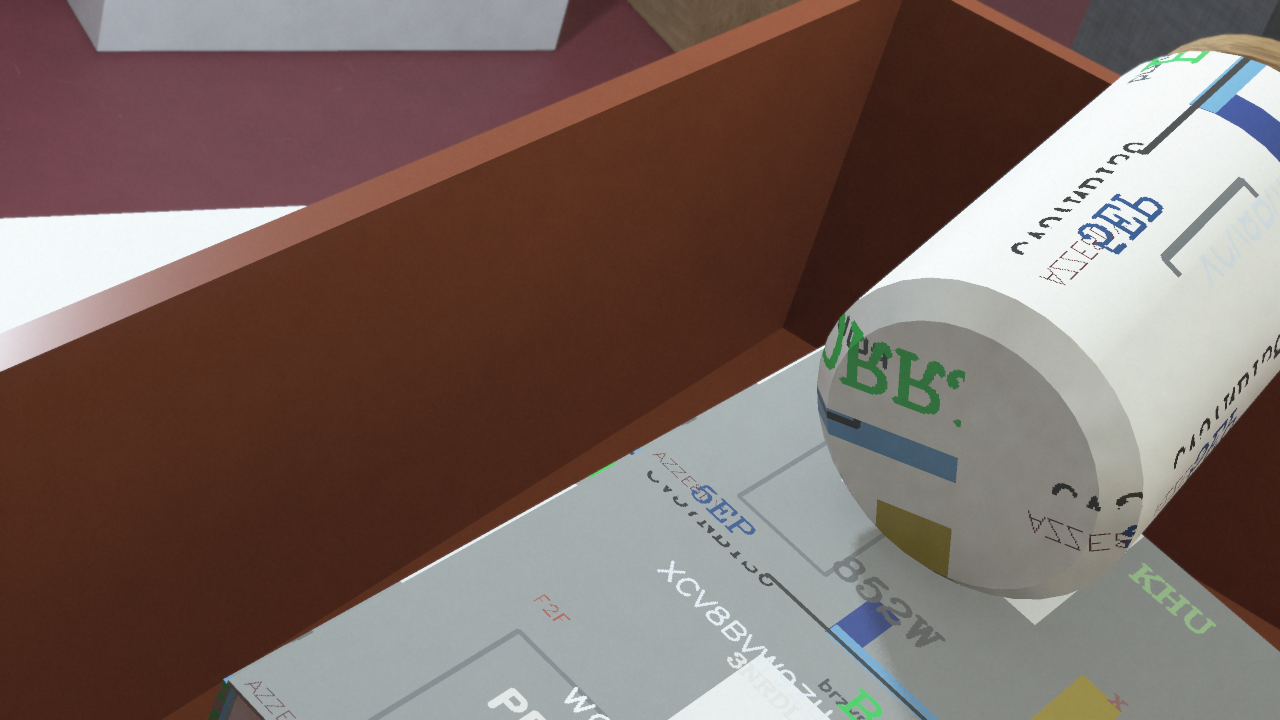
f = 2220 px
I want to know how far the jar at (1072,332) is from the camera. Reply in plain English.
Answer:
Close to 40.3cm.
I want to know how far point (97,384) is from the camera. Reply in plain English.
Answer:
Close to 38.3cm.
I want to know how far point (927,144) is from the camera. Reply in plain English.
Answer:
Close to 61.5cm.
I want to know how far point (993,226) is from the camera. Reply in plain English.
Answer:
Close to 43.0cm.
